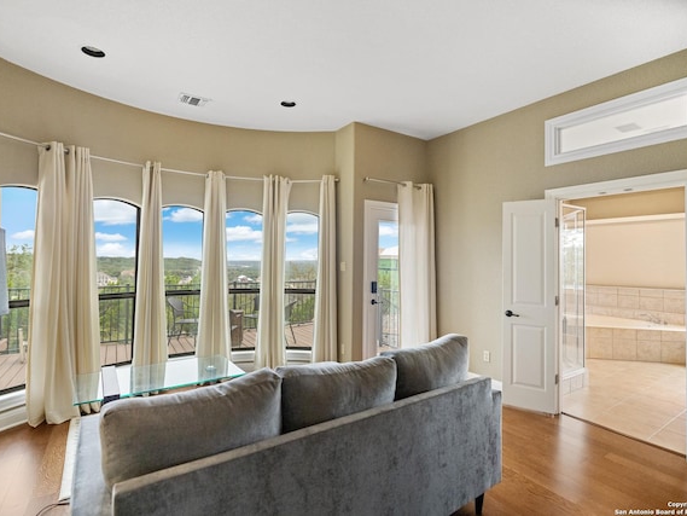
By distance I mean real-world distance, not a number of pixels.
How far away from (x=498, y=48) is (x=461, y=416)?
272 cm

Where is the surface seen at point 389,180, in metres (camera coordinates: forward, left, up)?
(4.69, -0.58, 1.00)

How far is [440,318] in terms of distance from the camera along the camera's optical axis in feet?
16.1

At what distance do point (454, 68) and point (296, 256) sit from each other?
2860mm

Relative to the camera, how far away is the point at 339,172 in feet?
15.4

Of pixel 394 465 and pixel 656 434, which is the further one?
pixel 656 434

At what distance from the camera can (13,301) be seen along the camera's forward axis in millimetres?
3206

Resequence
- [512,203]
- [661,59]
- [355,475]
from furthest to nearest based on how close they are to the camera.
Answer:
[512,203] > [661,59] > [355,475]

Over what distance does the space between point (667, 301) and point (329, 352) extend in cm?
547

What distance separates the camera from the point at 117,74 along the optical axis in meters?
3.22

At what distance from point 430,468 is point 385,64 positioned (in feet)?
9.84

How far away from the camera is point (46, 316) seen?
313 centimetres

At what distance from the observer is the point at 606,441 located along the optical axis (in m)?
3.05

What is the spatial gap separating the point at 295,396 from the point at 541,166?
3556 mm

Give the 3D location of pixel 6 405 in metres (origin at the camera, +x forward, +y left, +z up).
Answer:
(3.05, 2.93, -1.28)

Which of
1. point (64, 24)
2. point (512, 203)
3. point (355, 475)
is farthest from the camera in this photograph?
point (512, 203)

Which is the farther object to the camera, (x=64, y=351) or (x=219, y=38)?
(x=64, y=351)

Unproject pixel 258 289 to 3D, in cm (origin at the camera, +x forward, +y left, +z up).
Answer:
(471, 111, -41)

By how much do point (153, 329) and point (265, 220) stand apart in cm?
175

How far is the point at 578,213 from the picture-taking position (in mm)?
4680

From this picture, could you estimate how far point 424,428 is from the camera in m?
1.86

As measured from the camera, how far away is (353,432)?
1.62m

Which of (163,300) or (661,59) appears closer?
(661,59)
